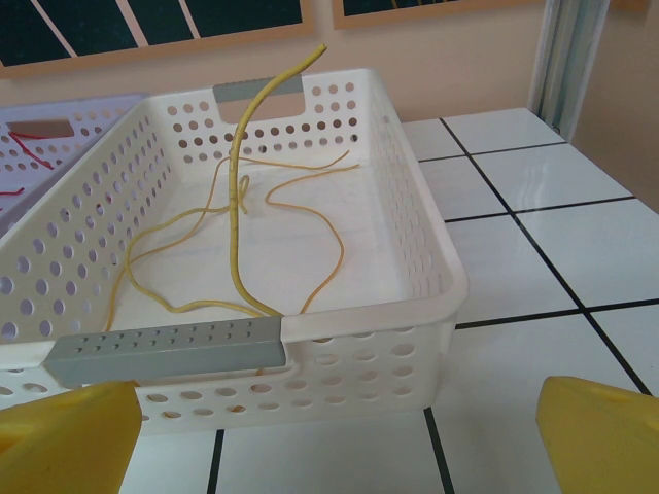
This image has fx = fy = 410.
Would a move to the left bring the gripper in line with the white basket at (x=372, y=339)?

No

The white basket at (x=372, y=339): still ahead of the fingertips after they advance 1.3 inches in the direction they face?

Yes

